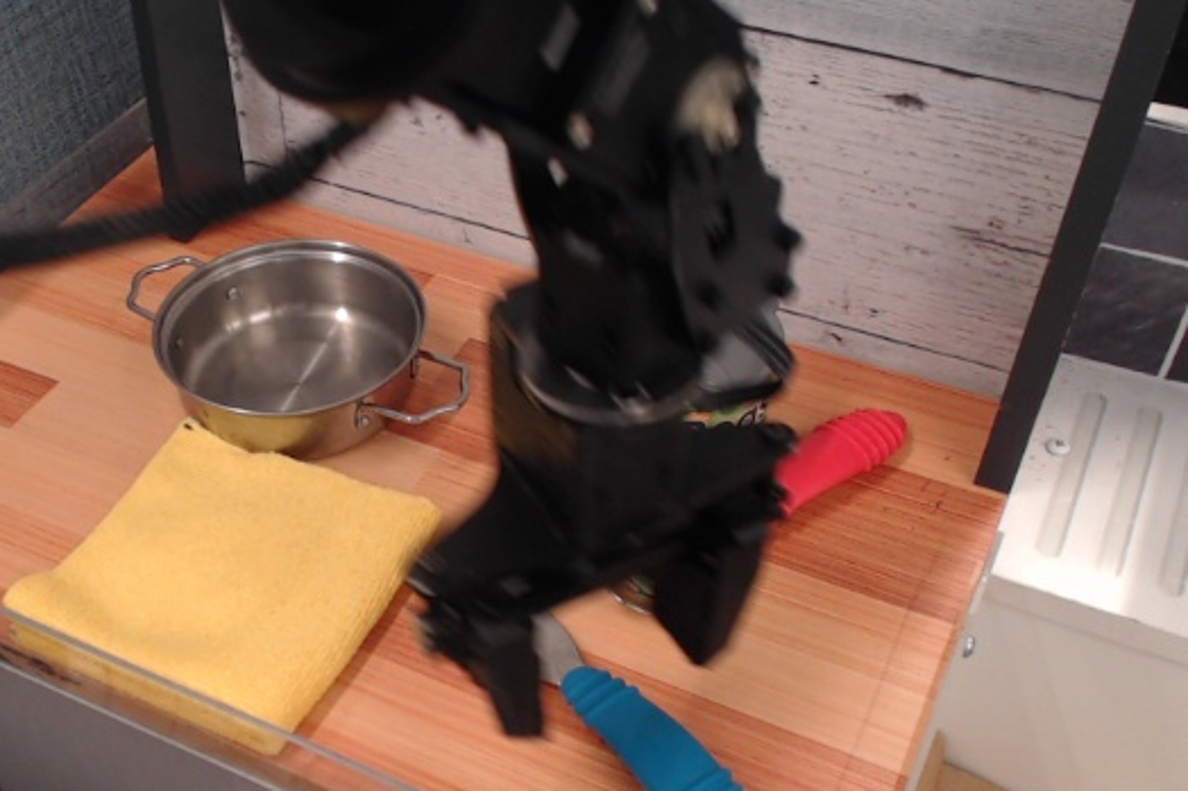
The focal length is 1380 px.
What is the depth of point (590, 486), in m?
0.305
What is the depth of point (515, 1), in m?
0.199
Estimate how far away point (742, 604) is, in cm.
36.0
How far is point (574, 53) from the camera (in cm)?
21.5
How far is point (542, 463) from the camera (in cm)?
32.0
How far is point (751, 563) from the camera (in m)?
0.348
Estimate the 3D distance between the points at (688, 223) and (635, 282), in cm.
2.0
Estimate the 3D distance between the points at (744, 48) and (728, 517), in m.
0.134
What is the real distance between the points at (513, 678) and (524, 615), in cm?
1.8
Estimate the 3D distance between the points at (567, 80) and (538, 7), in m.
0.015
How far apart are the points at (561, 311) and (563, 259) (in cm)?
1.3
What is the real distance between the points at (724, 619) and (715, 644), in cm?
1.1
